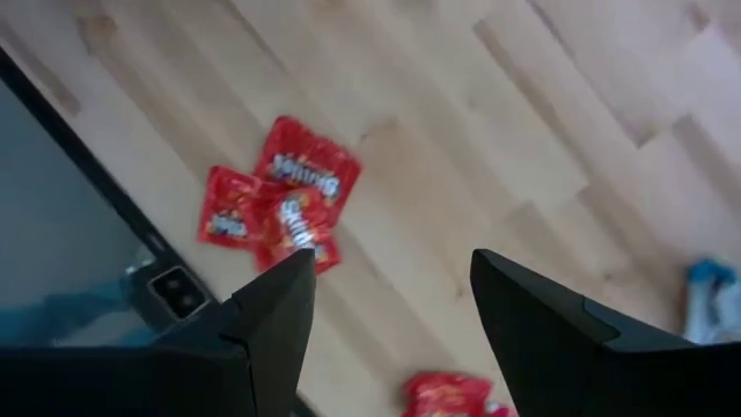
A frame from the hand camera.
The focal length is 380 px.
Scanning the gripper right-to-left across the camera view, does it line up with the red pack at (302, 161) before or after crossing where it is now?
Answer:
after
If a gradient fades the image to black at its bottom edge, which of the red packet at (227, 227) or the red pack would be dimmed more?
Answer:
the red packet
